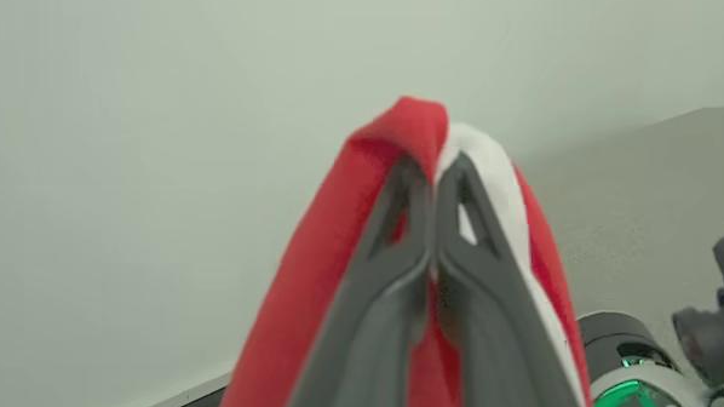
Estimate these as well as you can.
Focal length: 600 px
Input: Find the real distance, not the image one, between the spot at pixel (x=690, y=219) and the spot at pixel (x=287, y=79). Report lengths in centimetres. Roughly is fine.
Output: 49
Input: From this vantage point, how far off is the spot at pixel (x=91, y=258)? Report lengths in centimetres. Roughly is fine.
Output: 63
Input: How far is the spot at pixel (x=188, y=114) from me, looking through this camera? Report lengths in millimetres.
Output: 630
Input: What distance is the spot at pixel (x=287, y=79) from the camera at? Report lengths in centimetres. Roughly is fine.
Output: 69
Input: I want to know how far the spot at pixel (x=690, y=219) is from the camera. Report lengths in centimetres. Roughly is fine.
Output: 66
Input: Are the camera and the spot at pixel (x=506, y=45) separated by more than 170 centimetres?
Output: no
